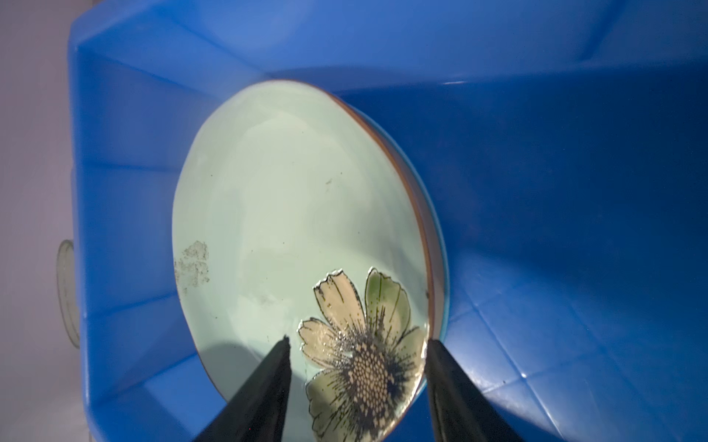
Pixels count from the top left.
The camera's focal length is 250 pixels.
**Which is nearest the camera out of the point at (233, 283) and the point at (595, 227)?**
the point at (595, 227)

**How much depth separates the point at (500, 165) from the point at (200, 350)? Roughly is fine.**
66 mm

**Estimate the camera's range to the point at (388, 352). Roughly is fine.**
122 mm

